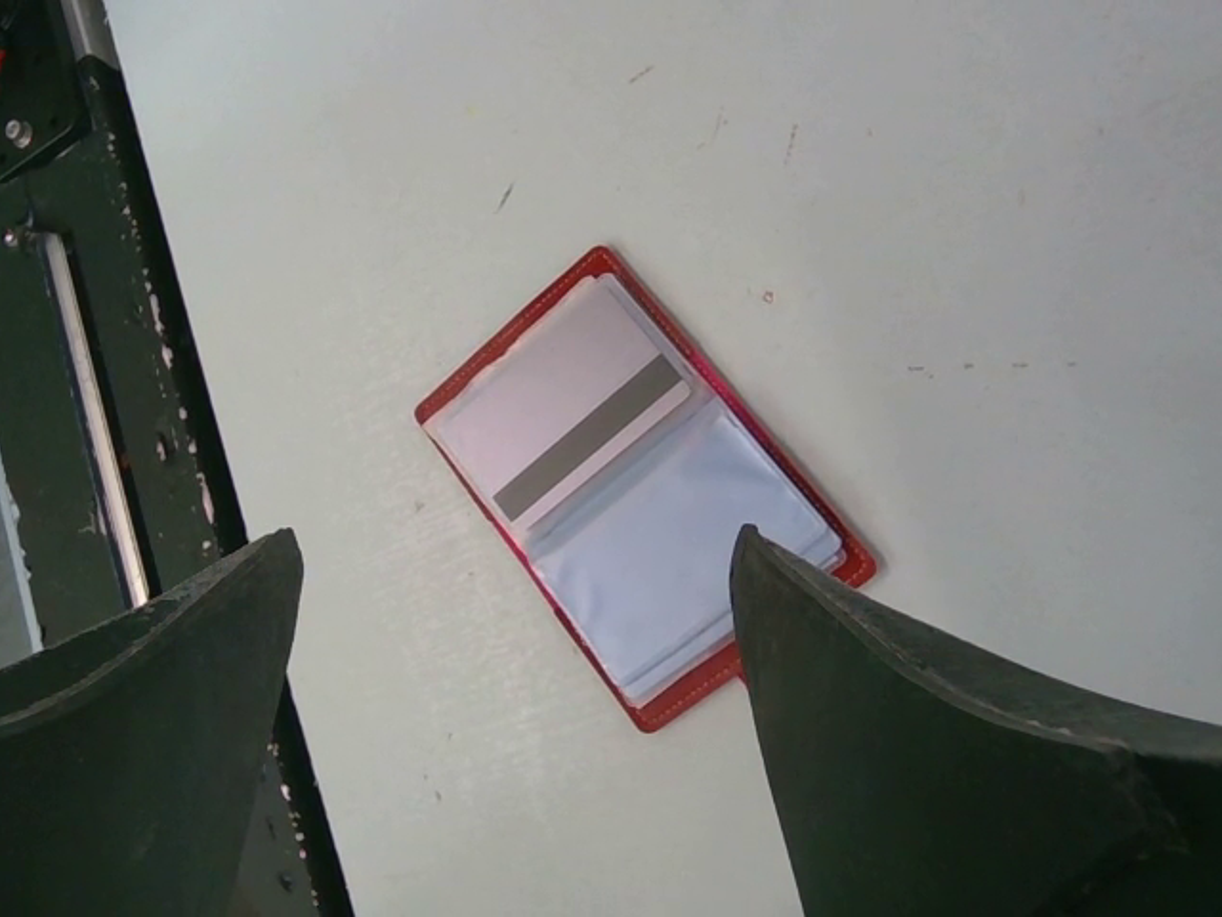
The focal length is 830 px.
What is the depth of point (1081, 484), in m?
0.26
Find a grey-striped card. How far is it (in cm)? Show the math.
Location: (571, 430)
Opposite edges: (470, 474), (646, 331)
Size in the image = √((646 - 470)² + (474 - 331)²) = 227 px
Actual size ≈ 8.8 cm
Depth = focal length × actual size / size in the image = 830 × 8.8 / 227 = 32.2 cm
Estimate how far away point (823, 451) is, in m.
0.29
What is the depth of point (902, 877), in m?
0.08
